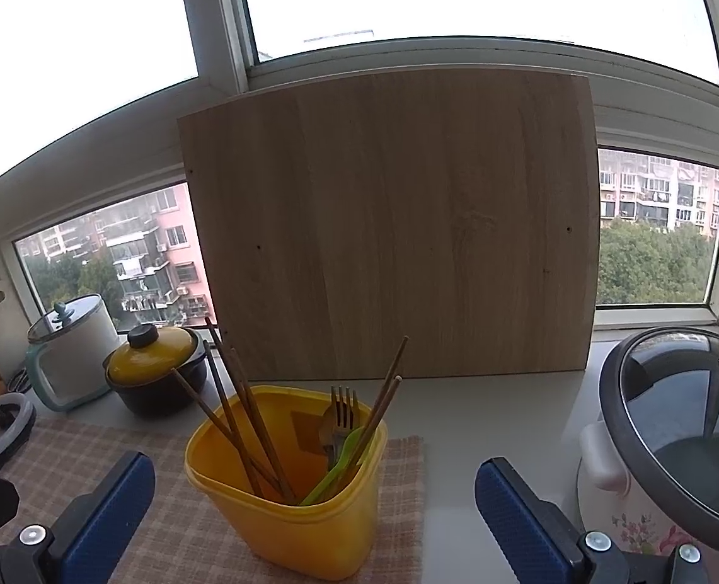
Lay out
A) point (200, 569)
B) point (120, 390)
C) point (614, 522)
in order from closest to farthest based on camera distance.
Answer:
1. point (614, 522)
2. point (200, 569)
3. point (120, 390)

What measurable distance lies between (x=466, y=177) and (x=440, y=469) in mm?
340

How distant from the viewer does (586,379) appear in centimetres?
49.1

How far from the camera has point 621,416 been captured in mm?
232

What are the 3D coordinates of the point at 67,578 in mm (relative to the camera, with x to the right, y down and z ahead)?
(-59, 58, 46)

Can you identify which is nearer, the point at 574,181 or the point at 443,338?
the point at 574,181

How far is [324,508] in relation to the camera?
0.209 m

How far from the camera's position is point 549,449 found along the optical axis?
0.390 meters

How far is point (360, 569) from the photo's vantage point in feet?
0.932

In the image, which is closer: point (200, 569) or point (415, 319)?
point (200, 569)

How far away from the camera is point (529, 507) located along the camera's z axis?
3.17 inches

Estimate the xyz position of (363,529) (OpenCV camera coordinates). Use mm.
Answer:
(8, 186, 266)

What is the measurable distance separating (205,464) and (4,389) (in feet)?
2.537

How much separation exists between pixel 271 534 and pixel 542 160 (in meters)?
0.492

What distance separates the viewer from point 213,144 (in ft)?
1.534

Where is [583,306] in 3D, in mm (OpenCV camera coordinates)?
(314, 10, 479)

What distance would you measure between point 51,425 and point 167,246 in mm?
400

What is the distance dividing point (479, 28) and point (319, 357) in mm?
553

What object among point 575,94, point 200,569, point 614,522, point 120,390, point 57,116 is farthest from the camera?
point 57,116

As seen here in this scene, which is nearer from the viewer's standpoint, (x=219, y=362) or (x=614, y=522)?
(x=614, y=522)

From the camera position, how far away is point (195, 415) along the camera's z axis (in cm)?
50.8

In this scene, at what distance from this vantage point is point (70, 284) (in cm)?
70.1

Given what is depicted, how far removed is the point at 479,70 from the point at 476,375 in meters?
0.409
